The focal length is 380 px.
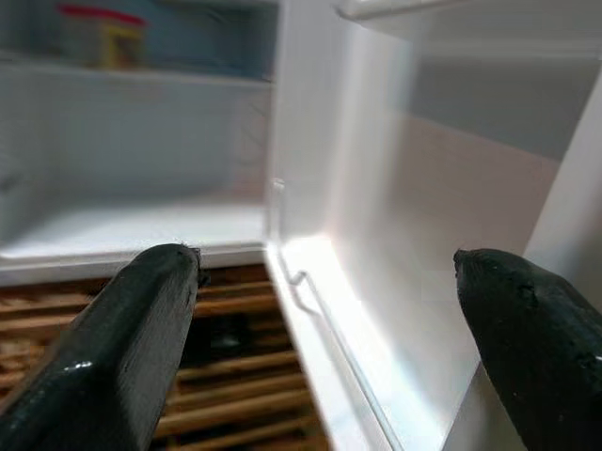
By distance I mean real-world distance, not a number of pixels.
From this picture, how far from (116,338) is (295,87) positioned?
362 mm

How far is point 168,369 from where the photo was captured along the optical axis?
7.9 centimetres

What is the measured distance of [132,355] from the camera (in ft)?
0.198

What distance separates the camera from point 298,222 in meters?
0.449

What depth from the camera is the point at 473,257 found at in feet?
0.306

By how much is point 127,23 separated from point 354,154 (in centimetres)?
34.1

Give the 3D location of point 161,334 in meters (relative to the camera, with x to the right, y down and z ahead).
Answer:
(-0.027, 0.021, 0.072)

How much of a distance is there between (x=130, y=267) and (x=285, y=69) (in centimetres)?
34.1

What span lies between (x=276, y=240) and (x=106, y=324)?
1.293ft

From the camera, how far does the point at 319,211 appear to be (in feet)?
1.444

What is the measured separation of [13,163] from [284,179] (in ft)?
1.117

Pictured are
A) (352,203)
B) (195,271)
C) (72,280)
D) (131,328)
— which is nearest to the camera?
(131,328)

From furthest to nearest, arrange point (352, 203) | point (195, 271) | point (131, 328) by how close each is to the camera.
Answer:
point (352, 203) → point (195, 271) → point (131, 328)

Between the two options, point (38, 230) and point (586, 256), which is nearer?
point (586, 256)

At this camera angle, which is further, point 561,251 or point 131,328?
point 561,251

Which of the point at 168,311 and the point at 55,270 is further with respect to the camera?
the point at 55,270

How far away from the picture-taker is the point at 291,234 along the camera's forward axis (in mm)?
455

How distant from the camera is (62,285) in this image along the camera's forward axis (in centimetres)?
45.4

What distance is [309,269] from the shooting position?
0.412 meters

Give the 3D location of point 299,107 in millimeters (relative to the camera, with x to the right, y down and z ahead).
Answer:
(-2, -117, 394)

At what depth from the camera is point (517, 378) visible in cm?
7.6

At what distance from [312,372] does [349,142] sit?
0.221m

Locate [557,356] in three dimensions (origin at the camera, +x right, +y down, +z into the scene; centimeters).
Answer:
(4.3, 2.3, 6.4)
